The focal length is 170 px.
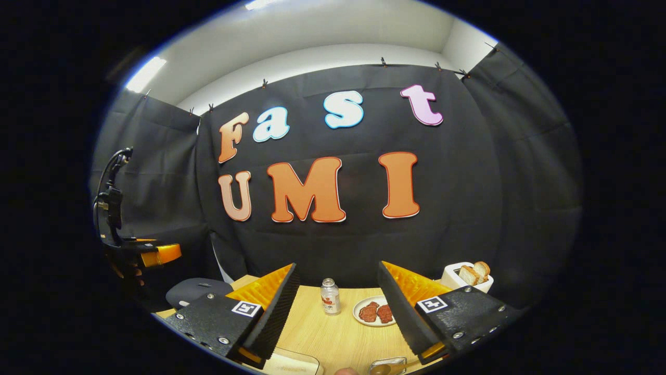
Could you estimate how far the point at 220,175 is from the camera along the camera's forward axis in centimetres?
85.5

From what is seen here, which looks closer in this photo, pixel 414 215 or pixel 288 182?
pixel 414 215

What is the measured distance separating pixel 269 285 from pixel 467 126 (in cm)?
96.4

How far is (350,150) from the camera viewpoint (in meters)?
0.691

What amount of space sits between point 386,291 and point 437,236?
26.70 inches

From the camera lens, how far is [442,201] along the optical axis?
0.618 meters

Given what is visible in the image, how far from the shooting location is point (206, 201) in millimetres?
897

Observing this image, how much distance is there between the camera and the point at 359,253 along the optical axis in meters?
0.692

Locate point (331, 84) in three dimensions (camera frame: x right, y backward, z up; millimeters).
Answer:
(-17, -701, 623)

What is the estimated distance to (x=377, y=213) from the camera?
0.677 meters

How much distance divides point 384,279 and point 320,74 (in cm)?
101.7

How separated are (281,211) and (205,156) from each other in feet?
2.480

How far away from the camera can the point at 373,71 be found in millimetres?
655

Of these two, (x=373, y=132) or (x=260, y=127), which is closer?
(x=373, y=132)

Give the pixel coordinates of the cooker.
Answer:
[197, 290]

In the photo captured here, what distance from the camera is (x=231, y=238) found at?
2.890 ft

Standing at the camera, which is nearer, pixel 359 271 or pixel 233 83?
pixel 359 271

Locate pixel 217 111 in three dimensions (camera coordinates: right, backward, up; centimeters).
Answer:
(-86.4, -86.8, 66.1)
